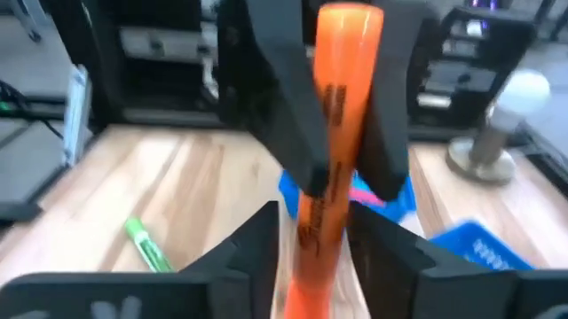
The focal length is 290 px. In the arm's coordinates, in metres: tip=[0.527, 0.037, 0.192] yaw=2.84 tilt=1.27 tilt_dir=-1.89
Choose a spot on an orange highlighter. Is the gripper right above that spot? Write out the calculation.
Orange highlighter: at (350, 21)
Spot straight below the gripper: (313, 210)
Offset right in the picture ≈ 0.002 m
Offset up in the picture ≈ 0.007 m
Picture right, in the arm's axes = (cos(yaw), sin(yaw)) = (cos(2.84), sin(2.84)) = (-0.955, 0.297)
Picture up, in the arm's axes = (-sin(yaw), cos(yaw)) = (-0.297, -0.955)
Move = offset right * picture right + offset up * picture up = 0.002 * (-0.955, 0.297) + 0.007 * (-0.297, -0.955) = (-0.004, -0.006) m
Goal = tip + move = (0.527, 0.037) + (-0.004, -0.006) = (0.523, 0.031) m
Length of the move = sqrt((-0.004)^2 + (-0.006)^2) = 0.007 m
Lined up (within 0.02 m)? 0.007 < 0.02, so yes
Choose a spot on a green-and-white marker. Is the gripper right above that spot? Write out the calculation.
Green-and-white marker: at (154, 257)
Spot straight below the gripper: (313, 210)
Offset right in the picture ≈ -0.131 m
Offset up in the picture ≈ 0.098 m (as if seen from straight overhead; perspective puts the point's pixel below the landing spot)
Picture right, in the arm's axes = (cos(yaw), sin(yaw)) = (cos(2.84), sin(2.84)) = (-0.955, 0.297)
Picture up, in the arm's axes = (-sin(yaw), cos(yaw)) = (-0.297, -0.955)
Move = offset right * picture right + offset up * picture up = -0.131 * (-0.955, 0.297) + 0.098 * (-0.297, -0.955) = (0.096, -0.132) m
Goal = tip + move = (0.527, 0.037) + (0.096, -0.132) = (0.623, -0.095) m
Length of the move = sqrt(0.096^2 + (-0.132)^2) = 0.163 m
Lined up (within 0.02 m)? 0.163 >= 0.02, so no
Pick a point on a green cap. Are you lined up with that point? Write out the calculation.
Green cap: at (135, 229)
Spot straight below the gripper: (313, 210)
Offset right in the picture ≈ -0.166 m
Offset up in the picture ≈ 0.134 m (as if seen from straight overhead; perspective puts the point's pixel below the landing spot)
Picture right, in the arm's axes = (cos(yaw), sin(yaw)) = (cos(2.84), sin(2.84)) = (-0.955, 0.297)
Picture up, in the arm's axes = (-sin(yaw), cos(yaw)) = (-0.297, -0.955)
Move = offset right * picture right + offset up * picture up = -0.166 * (-0.955, 0.297) + 0.134 * (-0.297, -0.955) = (0.119, -0.177) m
Goal = tip + move = (0.527, 0.037) + (0.119, -0.177) = (0.646, -0.140) m
Length of the move = sqrt(0.119^2 + (-0.177)^2) = 0.213 m
Lined up (within 0.02 m)? 0.213 >= 0.02, so no
